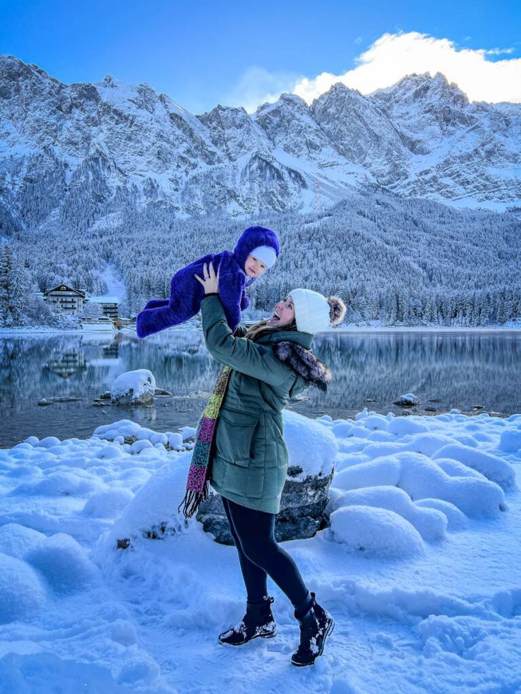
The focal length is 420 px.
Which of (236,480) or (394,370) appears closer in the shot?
(236,480)

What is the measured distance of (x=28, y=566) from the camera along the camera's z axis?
9.66ft

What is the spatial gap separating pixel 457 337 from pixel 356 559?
196ft

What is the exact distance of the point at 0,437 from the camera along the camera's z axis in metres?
9.88

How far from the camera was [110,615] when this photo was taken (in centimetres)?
268

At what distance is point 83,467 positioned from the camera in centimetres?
609

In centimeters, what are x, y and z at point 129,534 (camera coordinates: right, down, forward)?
(-107, 153, 343)

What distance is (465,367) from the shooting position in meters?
23.8

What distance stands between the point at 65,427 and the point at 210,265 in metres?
10.2

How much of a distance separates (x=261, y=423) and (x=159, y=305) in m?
0.99

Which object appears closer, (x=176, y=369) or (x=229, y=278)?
(x=229, y=278)

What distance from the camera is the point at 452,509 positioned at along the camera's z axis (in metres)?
3.99

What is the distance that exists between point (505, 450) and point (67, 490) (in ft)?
20.8

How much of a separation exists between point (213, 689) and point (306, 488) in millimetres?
1731

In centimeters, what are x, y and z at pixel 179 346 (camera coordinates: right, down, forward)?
(-739, -3, 3844)

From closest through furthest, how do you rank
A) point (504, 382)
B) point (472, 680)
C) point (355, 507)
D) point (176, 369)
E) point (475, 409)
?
1. point (472, 680)
2. point (355, 507)
3. point (475, 409)
4. point (504, 382)
5. point (176, 369)

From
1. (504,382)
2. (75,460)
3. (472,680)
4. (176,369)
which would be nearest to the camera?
(472,680)

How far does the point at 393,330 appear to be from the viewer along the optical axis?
77.8 m

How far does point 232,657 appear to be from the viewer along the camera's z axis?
7.72ft

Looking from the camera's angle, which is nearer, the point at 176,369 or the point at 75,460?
the point at 75,460

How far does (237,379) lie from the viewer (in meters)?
2.28

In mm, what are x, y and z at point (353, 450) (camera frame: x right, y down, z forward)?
(1476, 1637, 6676)

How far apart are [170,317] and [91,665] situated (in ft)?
6.05
